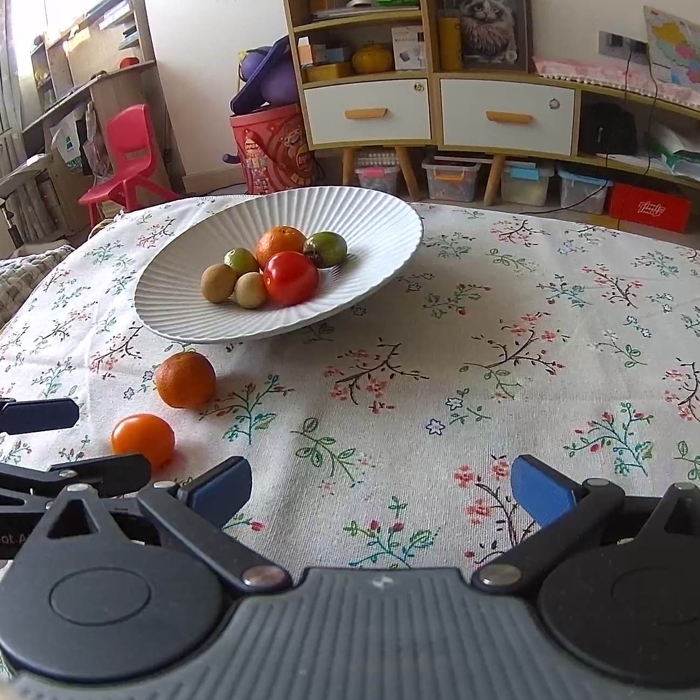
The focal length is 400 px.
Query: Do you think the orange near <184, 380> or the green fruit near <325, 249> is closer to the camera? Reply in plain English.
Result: Of the orange near <184, 380> and the green fruit near <325, 249>, the one in front from the camera's view is the orange.
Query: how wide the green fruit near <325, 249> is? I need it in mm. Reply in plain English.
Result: To fit around the green fruit near <325, 249>, the fingers should spread 32 millimetres.
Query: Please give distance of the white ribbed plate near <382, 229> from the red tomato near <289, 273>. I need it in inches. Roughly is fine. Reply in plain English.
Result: The actual distance between the white ribbed plate near <382, 229> and the red tomato near <289, 273> is close to 3 inches.
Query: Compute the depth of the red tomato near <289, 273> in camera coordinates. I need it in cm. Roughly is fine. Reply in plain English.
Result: The distance between the lens and the red tomato near <289, 273> is 25 centimetres.
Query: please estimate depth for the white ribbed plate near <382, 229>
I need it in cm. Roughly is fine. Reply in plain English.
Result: From the viewpoint of this photo, the white ribbed plate near <382, 229> is 29 centimetres away.
